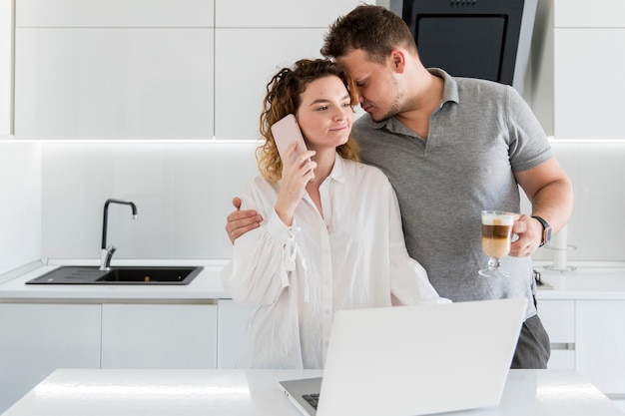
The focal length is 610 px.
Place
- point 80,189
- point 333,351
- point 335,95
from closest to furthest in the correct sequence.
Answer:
point 333,351 < point 335,95 < point 80,189

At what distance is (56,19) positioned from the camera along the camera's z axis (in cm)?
269

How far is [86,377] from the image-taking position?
4.48ft

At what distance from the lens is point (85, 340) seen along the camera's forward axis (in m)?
2.48

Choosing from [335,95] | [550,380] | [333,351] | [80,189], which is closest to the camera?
[333,351]

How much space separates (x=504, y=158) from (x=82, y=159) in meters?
2.20

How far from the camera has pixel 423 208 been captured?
1.76m

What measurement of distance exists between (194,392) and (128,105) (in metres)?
1.76

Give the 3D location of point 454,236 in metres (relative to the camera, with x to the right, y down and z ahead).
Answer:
(0.41, 0.08, 1.75)

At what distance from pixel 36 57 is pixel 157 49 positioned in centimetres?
53

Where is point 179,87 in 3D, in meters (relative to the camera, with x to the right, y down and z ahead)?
(-0.60, -0.54, 2.73)

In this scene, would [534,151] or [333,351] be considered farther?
[534,151]

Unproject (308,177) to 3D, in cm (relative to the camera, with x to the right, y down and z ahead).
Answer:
(-1, -8, 154)

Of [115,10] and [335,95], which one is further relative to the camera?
[115,10]

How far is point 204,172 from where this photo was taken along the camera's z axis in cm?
313

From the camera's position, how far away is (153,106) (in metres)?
2.72

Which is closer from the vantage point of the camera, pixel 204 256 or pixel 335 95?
pixel 335 95

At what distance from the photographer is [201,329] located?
2.48 metres

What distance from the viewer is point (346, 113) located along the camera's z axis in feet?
5.38

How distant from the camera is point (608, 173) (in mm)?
3105

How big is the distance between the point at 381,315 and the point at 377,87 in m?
0.94

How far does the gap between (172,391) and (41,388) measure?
28 cm

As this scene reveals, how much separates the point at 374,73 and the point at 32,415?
1.24 m
